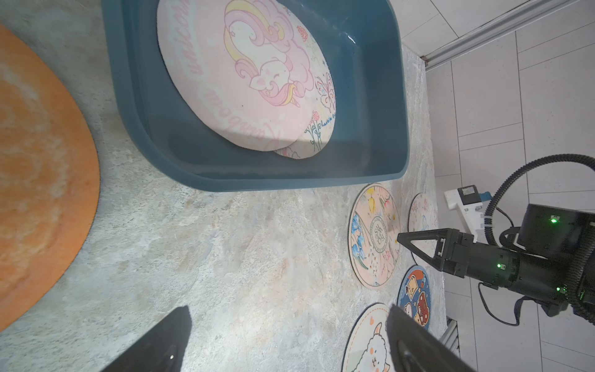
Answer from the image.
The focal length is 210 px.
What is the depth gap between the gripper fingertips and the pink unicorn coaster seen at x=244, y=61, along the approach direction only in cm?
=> about 18.3 cm
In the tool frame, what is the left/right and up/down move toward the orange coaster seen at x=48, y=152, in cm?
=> left by 15.7 cm and up by 4.9 cm
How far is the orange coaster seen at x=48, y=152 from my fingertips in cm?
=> about 17.8 cm
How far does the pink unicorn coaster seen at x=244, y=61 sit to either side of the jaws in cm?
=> left by 4.8 cm
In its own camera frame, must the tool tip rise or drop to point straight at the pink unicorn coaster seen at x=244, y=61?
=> up
